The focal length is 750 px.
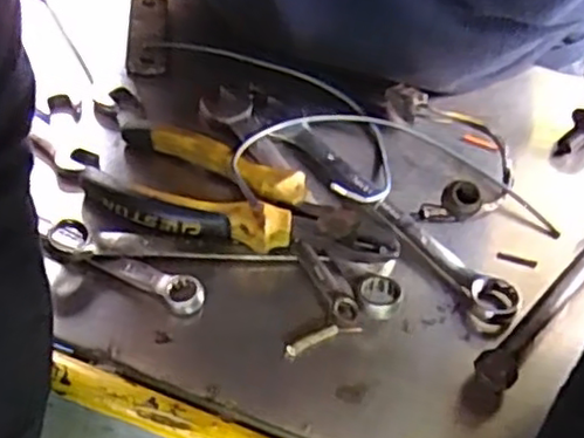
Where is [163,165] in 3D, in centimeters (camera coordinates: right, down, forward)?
(-7.0, -2.9, 40.4)

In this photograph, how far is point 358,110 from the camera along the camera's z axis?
1.449 ft

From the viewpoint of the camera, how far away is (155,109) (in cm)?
42.4

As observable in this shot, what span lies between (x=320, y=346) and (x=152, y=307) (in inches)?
3.19

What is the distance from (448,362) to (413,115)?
0.501 ft

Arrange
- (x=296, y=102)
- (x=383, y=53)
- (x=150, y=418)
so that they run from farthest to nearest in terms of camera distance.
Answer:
(x=296, y=102), (x=383, y=53), (x=150, y=418)

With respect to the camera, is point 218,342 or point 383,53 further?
point 383,53

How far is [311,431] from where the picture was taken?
0.32 meters

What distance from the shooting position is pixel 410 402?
1.095ft

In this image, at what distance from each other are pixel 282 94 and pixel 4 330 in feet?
0.75

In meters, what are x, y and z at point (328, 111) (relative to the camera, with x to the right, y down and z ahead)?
(0.021, -0.063, 0.439)

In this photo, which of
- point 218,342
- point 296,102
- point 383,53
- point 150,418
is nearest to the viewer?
point 150,418

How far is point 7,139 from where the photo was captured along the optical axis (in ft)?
0.95

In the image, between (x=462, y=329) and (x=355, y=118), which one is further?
(x=355, y=118)

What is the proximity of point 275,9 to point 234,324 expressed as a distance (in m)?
0.15

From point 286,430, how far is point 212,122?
0.18m

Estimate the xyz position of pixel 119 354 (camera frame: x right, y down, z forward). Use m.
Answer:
(-0.077, 0.060, 0.329)

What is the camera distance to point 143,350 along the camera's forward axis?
1.087 feet

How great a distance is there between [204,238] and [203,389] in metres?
0.08

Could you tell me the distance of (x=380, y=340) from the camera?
356 millimetres

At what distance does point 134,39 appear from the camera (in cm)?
45.9

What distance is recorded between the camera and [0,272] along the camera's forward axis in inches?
10.92

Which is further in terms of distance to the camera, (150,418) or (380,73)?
(380,73)
